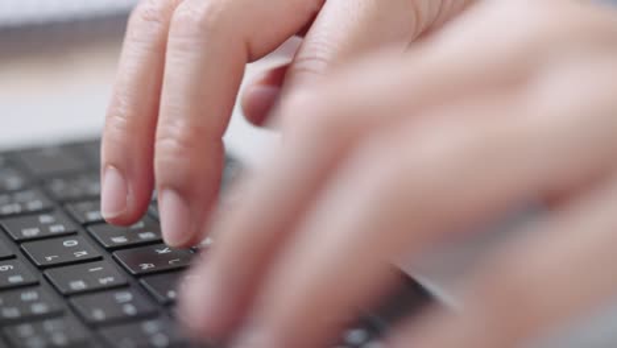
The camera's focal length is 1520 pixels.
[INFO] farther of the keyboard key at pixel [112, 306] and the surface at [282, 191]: the keyboard key at pixel [112, 306]
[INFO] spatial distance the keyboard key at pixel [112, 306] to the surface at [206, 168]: 4 centimetres
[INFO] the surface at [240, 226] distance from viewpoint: 25 centimetres
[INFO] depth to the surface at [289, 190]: 25 centimetres
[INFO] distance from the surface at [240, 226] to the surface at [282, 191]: 1 centimetre
